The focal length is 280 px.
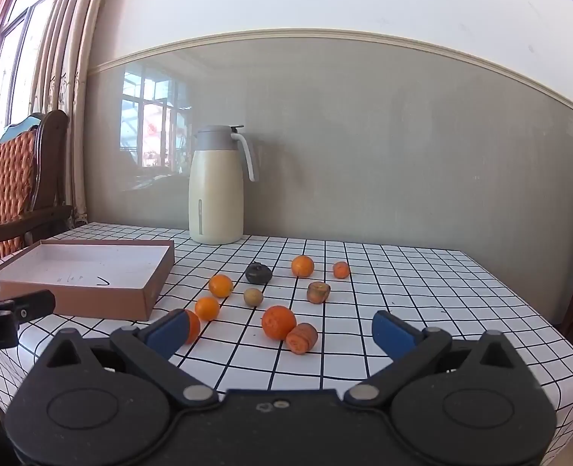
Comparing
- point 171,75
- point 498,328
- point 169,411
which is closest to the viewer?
point 169,411

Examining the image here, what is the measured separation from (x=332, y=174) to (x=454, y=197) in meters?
0.346

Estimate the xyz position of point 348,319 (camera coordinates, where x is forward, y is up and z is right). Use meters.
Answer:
(0.356, -0.114, 0.082)

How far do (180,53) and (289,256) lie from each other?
26.48 inches

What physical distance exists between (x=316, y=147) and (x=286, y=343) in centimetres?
52.7

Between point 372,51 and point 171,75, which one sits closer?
point 372,51

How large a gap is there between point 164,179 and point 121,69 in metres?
0.437

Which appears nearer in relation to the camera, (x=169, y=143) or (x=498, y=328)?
(x=498, y=328)

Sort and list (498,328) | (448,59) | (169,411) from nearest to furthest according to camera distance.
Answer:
(169,411) → (498,328) → (448,59)

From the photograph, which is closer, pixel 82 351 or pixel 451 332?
pixel 82 351

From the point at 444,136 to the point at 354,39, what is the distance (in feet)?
1.161

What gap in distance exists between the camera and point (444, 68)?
0.591 metres

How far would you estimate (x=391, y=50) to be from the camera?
0.603 metres

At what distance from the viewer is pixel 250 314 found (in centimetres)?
36.0

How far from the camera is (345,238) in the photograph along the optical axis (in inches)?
28.89

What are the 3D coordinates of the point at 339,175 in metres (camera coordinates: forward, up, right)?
(0.703, 0.147, 0.134)

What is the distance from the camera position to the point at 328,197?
2.358ft

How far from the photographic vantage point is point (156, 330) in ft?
0.306

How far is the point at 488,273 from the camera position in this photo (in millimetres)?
511

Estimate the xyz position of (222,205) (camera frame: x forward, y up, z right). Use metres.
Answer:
(0.622, 0.062, -0.143)

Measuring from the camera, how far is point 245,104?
69.3 cm

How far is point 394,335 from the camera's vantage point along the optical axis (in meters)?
0.106

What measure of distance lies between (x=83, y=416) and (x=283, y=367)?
247 mm
